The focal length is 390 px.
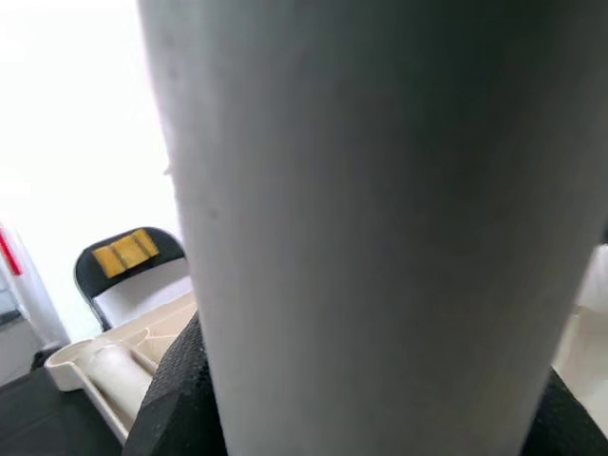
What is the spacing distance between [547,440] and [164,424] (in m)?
0.06

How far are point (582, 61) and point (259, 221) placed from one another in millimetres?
40

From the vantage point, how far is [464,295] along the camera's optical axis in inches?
1.89

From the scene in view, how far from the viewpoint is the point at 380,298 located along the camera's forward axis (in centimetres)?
4.8

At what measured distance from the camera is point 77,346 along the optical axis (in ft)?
1.41

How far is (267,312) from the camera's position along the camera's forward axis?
0.05 m

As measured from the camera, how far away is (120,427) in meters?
0.31

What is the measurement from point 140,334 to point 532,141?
1.609 ft

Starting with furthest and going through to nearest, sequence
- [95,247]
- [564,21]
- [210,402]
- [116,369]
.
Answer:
1. [95,247]
2. [116,369]
3. [210,402]
4. [564,21]

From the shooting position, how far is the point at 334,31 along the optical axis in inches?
1.55

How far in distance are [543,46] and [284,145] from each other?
2.9cm

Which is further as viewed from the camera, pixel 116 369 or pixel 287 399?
pixel 116 369

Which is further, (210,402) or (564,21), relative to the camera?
(210,402)

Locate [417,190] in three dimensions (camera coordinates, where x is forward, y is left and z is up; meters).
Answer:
(0.043, -0.012, 0.004)

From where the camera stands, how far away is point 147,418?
63mm

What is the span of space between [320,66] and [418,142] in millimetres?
13

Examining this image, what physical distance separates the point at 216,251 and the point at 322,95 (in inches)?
1.03

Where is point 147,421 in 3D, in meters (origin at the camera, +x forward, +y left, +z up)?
(0.062, 0.026, -0.032)

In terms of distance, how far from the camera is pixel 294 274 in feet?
0.16

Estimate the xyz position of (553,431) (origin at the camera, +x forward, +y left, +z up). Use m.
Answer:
(0.062, -0.040, -0.034)

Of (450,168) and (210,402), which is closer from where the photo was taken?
(450,168)

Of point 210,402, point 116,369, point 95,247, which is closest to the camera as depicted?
point 210,402

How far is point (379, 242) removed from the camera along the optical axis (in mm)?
45
